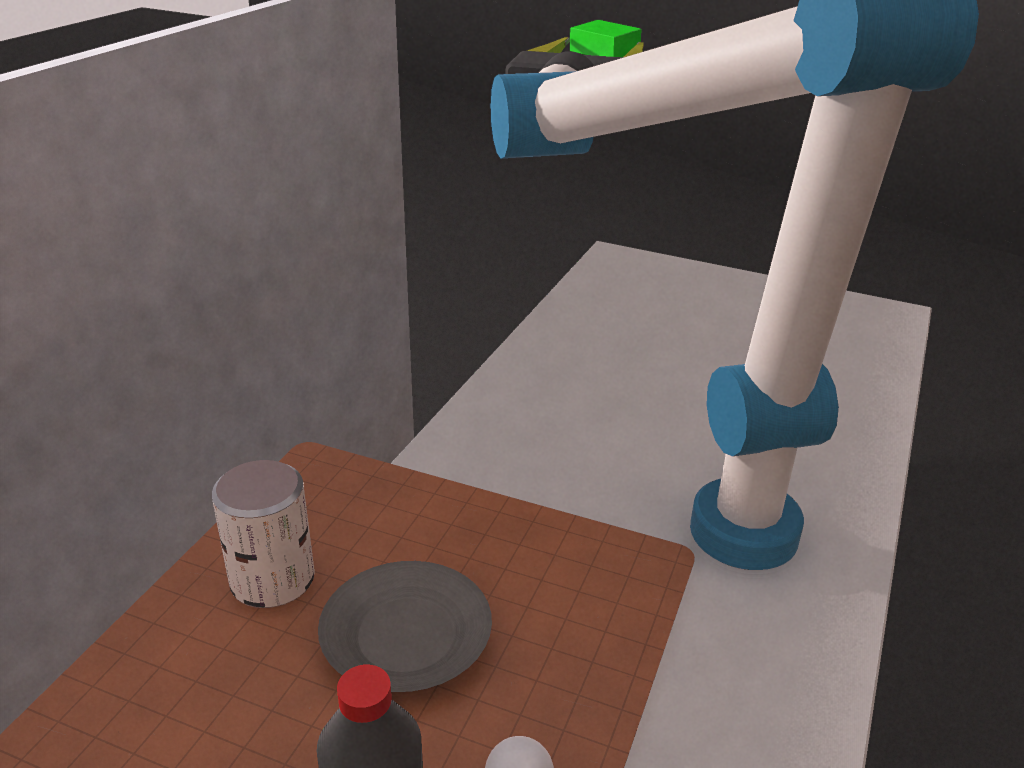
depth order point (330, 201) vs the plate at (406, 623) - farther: point (330, 201)
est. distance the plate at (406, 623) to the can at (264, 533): 142 millimetres
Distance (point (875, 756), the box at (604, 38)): 1139 millimetres
